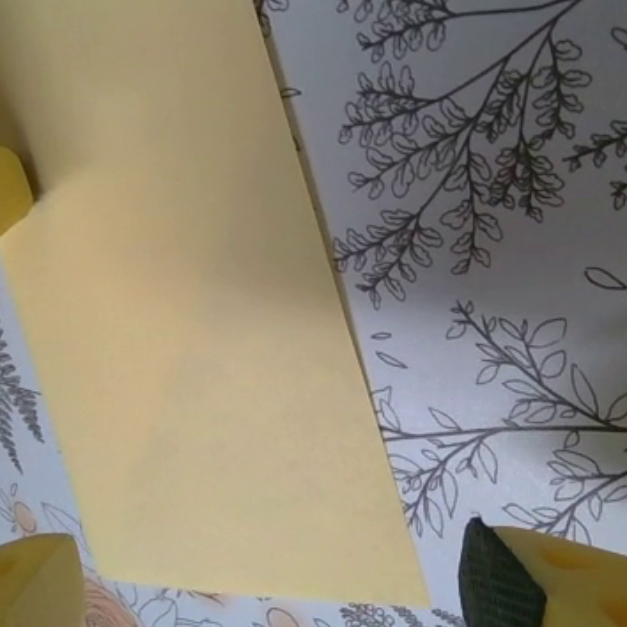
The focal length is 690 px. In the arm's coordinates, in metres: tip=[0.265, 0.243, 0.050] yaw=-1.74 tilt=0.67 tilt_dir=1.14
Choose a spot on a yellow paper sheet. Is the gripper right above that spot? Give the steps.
Yellow paper sheet: pixel (77, 0)
Spot straight below the gripper: (407, 447)
Error right in the picture ≈ -0.076 m
Error up in the picture ≈ 0.080 m
Picture right, in the arm's axes = (cos(yaw), sin(yaw)) = (cos(-1.74), sin(-1.74)) = (-0.168, -0.986)
Picture up, in the arm's axes = (-sin(yaw), cos(yaw)) = (0.986, -0.168)
Move = error right × picture right + error up × picture up = -0.076 × (-0.168, -0.986) + 0.080 × (0.986, -0.168) = (0.092, 0.061) m
New position = tip + move = (0.265, 0.243) + (0.092, 0.061) = (0.357, 0.304) m
Distance to move = √(0.092² + 0.061²) = 0.110 m
Lined up (within 0.02 m)? 0.110 ≥ 0.02, so no
